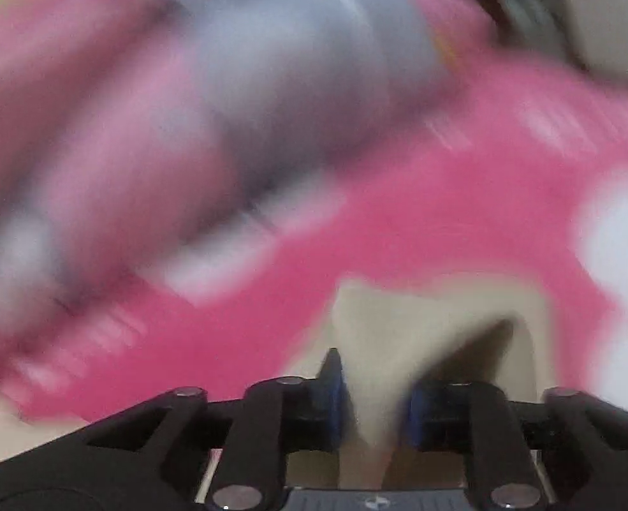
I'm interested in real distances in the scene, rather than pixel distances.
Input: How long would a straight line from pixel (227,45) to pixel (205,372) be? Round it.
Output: 29 cm
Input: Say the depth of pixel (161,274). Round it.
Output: 47 cm
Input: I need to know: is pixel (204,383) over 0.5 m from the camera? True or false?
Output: false
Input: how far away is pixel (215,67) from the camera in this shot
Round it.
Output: 41 cm
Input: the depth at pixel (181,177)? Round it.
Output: 42 cm
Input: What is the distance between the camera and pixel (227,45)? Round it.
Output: 41 cm
